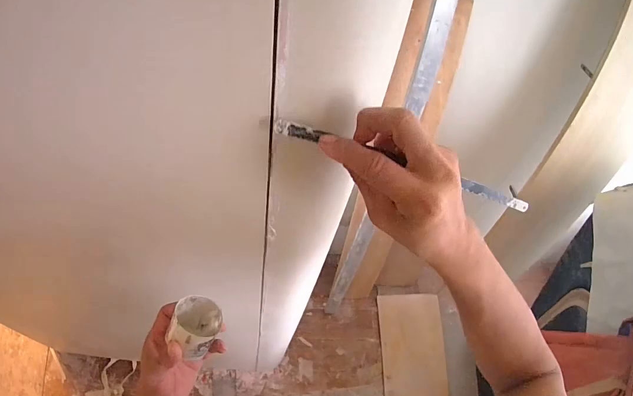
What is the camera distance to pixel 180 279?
1398 mm

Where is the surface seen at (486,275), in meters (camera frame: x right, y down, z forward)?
(0.172, 0.068, 0.327)

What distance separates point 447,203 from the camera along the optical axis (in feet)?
0.866

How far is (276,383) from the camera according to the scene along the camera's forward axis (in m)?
1.473

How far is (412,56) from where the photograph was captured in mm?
908

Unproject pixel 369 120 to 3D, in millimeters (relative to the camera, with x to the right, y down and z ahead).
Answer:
(44, -63, 287)

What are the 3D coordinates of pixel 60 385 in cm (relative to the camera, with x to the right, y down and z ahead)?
(-121.9, 87.5, 125.0)

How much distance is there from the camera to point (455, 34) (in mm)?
844

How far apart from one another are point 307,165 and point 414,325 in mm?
1579

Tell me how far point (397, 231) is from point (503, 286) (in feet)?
0.475

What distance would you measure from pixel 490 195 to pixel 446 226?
132mm

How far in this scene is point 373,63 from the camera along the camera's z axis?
0.292 metres

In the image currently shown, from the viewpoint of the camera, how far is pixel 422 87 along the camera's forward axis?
88.1 cm

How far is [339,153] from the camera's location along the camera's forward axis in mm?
290

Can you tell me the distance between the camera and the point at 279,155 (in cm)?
34.2
